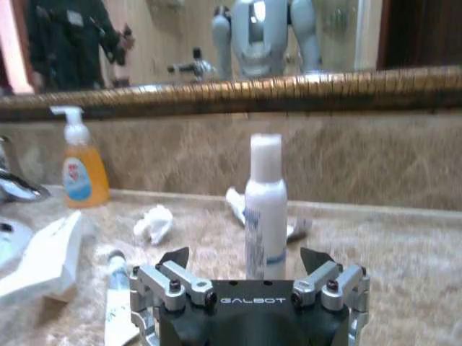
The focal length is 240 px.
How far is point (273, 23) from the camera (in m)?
1.164
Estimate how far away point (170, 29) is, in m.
2.797
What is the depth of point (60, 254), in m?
0.272
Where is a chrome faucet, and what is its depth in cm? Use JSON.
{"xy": [16, 189], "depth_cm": 53.4}
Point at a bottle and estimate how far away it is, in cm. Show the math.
Position in the image: (265, 213)
Opposite edges: (245, 206), (286, 206)
Apparent size = 286 - 245 = 41 px
Real size ≈ 3.5 cm
Depth = focal length · real size / apparent size = 240 · 3.5 / 41 = 20.5 cm
